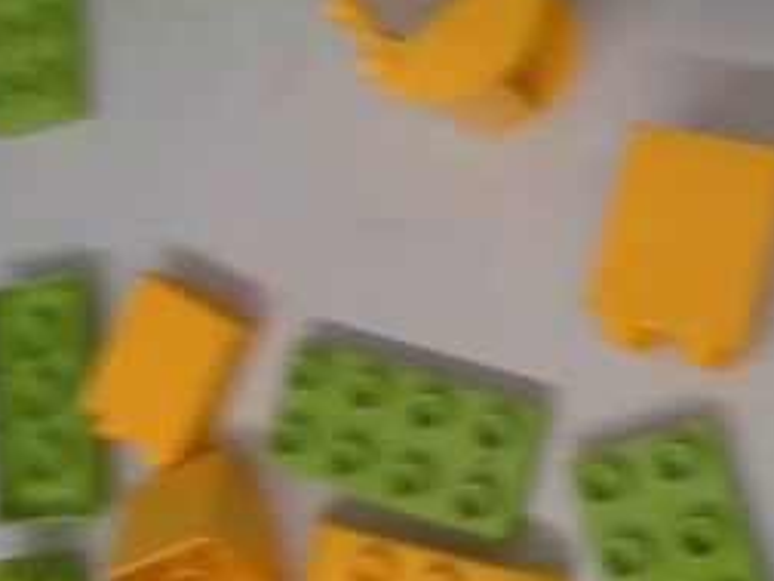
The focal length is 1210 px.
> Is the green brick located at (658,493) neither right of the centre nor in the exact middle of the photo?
No
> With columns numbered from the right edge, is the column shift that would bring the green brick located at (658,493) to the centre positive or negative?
Positive
